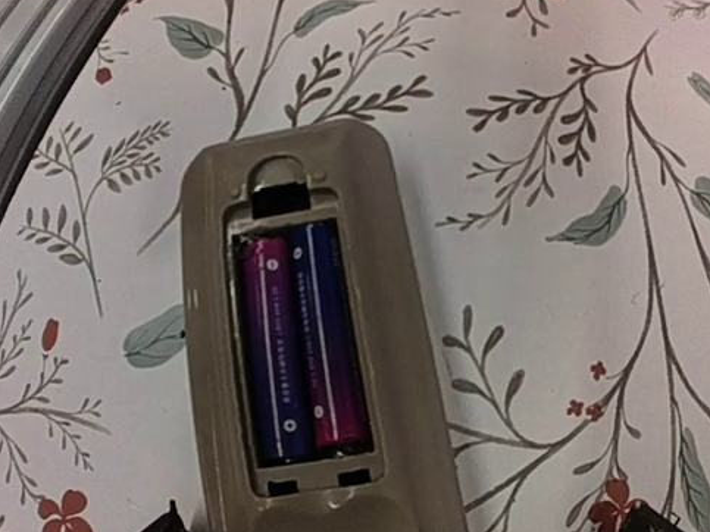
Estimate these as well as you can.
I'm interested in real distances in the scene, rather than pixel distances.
The distance separating the spot at pixel (407, 168) and the spot at pixel (672, 128) is roughly 0.082m.
The depth of the spot at pixel (230, 409) is 0.087m.
From the viewpoint of this photo, the spot at pixel (319, 346) is 0.090m away.
The camera's distance to the spot at pixel (141, 58) comes out to 0.149m.
Taking depth into account, the spot at pixel (230, 409) and the spot at pixel (5, 522) are 0.083m apart.
